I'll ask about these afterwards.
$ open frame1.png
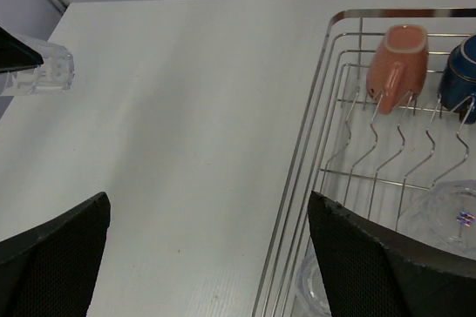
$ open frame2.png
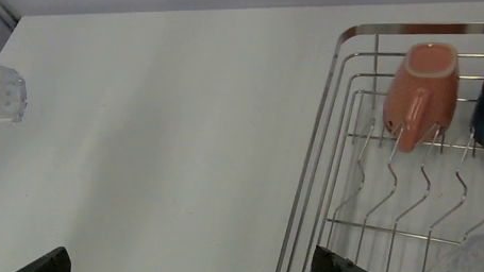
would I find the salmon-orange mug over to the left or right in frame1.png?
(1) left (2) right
(2) right
